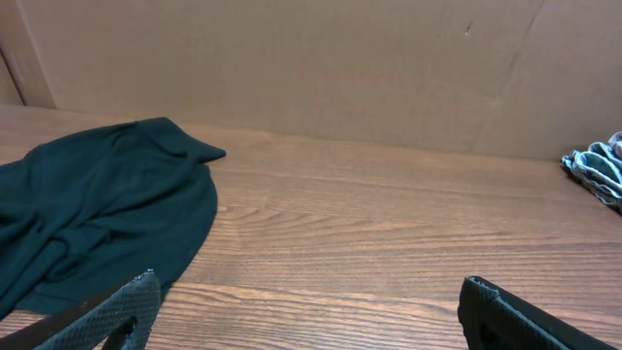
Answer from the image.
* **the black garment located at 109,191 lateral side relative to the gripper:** left
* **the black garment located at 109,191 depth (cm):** 37.3
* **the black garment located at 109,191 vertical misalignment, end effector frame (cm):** 10.8 down
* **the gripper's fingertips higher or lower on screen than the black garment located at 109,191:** lower
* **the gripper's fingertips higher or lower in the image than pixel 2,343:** higher
